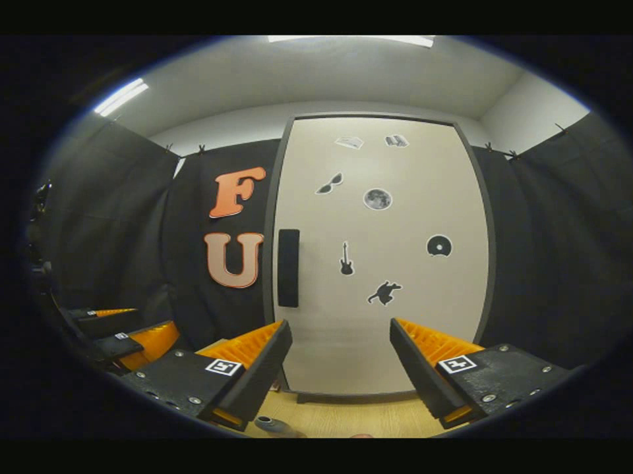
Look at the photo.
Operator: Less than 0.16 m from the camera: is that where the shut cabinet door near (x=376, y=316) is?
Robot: no
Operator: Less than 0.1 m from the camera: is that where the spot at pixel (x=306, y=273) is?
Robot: no
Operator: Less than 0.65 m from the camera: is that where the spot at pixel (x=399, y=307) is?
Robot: yes
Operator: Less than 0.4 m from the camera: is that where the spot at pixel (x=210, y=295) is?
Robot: no
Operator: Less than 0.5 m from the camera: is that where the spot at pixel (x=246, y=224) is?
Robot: no
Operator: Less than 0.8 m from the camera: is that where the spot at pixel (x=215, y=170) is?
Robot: no
